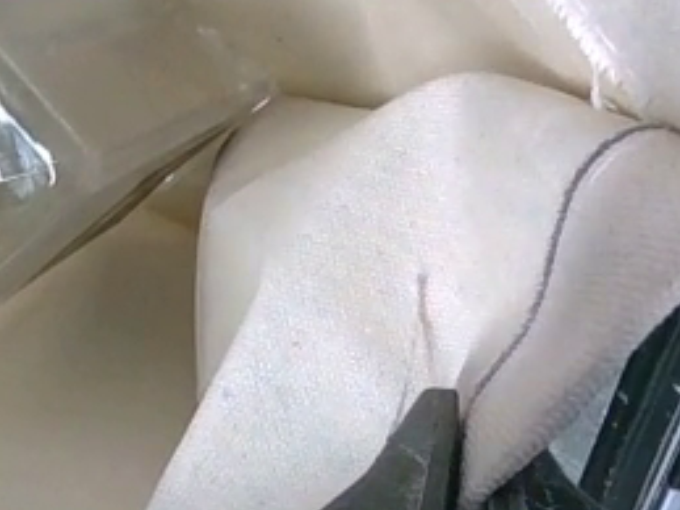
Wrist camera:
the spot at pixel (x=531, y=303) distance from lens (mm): 127
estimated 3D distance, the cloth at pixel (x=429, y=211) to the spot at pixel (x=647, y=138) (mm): 54
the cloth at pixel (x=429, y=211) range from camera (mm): 169
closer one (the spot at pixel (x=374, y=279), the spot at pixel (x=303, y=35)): spot at pixel (x=374, y=279)
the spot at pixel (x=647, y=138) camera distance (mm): 121
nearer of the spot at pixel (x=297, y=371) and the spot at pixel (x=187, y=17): spot at pixel (x=297, y=371)
